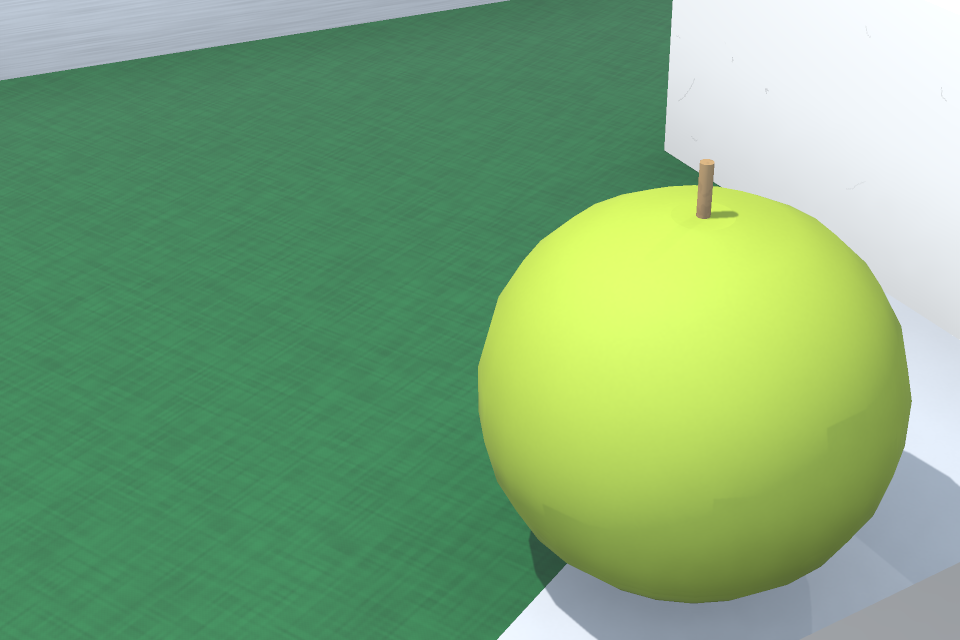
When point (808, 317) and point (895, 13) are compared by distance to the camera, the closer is point (808, 317).
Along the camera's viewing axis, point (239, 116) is 50.0 centimetres out.
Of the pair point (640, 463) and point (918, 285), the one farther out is point (918, 285).
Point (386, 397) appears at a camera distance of 36.7 centimetres.
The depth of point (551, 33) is 55.9 centimetres.
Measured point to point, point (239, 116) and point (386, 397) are 16.4 centimetres apart.
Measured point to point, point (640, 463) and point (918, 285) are 15.3 centimetres apart.
